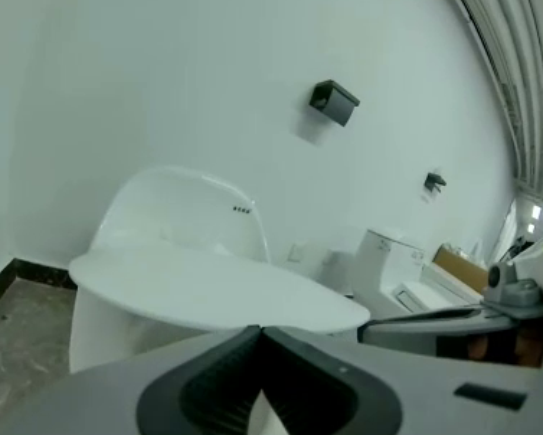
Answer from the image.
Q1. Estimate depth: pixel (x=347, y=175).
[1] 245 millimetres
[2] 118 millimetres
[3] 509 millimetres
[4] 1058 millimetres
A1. 4

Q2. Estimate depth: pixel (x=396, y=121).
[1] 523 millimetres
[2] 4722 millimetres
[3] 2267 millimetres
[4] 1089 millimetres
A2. 4

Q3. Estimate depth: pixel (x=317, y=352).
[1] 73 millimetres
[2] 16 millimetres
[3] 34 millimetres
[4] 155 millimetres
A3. 1

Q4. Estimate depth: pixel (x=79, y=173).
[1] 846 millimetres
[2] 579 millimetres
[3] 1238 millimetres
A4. 2

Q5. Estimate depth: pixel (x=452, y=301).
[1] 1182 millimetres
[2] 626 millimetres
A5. 1

